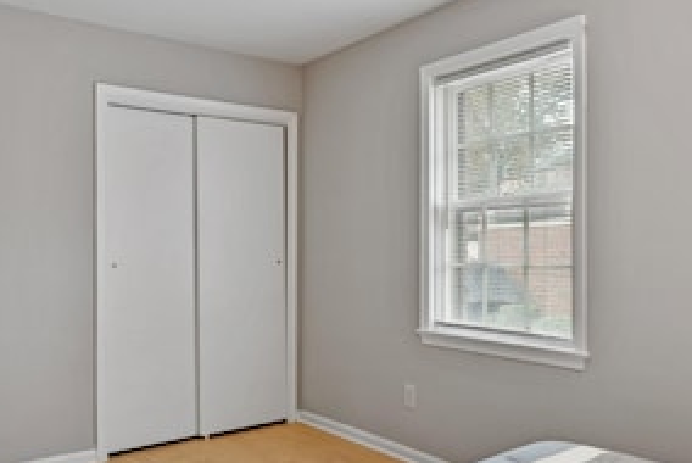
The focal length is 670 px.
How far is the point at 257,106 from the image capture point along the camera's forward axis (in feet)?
14.3

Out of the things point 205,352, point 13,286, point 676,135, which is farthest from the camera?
point 205,352

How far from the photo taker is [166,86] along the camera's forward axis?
158 inches

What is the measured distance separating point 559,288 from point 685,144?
82cm

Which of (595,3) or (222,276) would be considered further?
(222,276)

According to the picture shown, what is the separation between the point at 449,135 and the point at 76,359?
7.66ft

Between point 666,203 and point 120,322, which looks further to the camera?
point 120,322

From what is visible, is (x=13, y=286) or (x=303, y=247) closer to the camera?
(x=13, y=286)

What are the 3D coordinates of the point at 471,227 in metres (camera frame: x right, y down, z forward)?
(0.65, -0.01, 3.37)

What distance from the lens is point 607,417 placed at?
260 cm

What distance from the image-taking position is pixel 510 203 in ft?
10.3

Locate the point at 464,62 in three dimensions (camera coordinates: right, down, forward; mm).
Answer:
(588, -821, 3285)

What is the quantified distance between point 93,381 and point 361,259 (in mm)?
1641

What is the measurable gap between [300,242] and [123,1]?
5.93 feet

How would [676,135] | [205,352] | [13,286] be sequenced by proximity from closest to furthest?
[676,135], [13,286], [205,352]

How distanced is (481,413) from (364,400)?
3.07 feet

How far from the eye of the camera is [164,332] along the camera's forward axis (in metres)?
4.00

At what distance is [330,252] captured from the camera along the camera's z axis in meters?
4.26

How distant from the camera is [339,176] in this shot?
13.7ft

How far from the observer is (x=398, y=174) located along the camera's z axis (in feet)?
12.2

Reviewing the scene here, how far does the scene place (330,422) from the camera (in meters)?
4.18

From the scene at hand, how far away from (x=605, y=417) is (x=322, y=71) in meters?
2.78

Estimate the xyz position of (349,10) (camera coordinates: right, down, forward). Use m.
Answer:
(0.03, -1.14, 3.56)
